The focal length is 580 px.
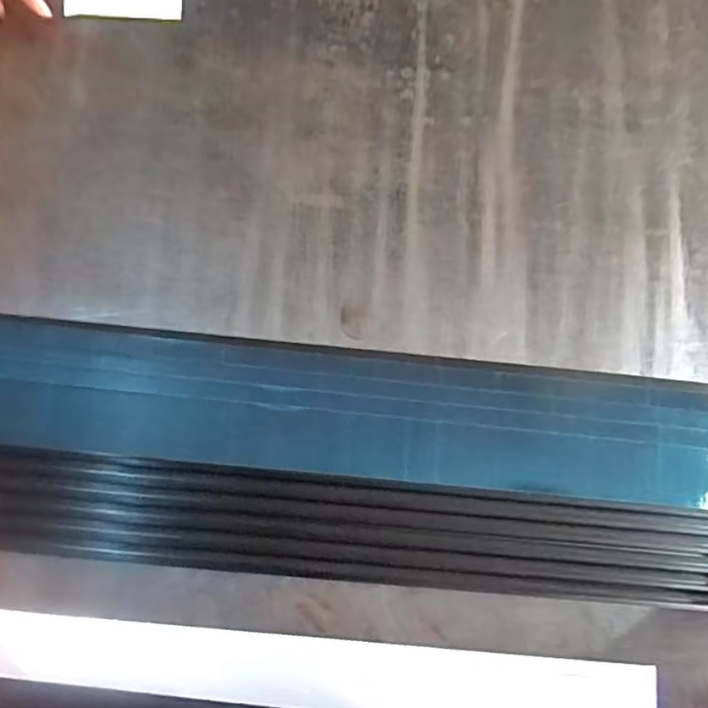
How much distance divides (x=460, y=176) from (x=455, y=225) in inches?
2.06

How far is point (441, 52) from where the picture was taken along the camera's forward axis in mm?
692

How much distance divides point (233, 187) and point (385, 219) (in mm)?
156

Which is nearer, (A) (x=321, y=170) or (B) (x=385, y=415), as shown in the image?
(B) (x=385, y=415)

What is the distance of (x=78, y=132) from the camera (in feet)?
1.91

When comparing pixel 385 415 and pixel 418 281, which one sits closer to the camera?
pixel 385 415

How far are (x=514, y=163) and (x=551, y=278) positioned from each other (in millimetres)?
125

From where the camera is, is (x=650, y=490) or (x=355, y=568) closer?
(x=355, y=568)

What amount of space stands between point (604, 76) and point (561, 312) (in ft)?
0.84

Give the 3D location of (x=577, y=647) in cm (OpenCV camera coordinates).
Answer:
(20.0, 27.4, 55.2)

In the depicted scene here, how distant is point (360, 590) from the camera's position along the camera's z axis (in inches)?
20.58

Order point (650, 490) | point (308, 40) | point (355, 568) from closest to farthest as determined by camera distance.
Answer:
point (355, 568)
point (650, 490)
point (308, 40)

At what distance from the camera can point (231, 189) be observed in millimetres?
605

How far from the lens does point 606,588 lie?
0.57m

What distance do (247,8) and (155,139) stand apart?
0.17 m

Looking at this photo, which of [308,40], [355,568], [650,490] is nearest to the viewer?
[355,568]

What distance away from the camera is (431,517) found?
21.75 inches

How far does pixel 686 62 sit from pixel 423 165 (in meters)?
0.30

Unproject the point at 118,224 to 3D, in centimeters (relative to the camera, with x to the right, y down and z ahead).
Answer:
(-23.6, -12.6, 57.0)

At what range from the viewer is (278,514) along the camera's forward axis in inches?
21.05

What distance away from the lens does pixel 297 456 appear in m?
0.54

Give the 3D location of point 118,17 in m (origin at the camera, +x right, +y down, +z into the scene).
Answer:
(-0.251, -0.344, 0.629)

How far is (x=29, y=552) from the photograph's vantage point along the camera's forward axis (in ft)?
1.56
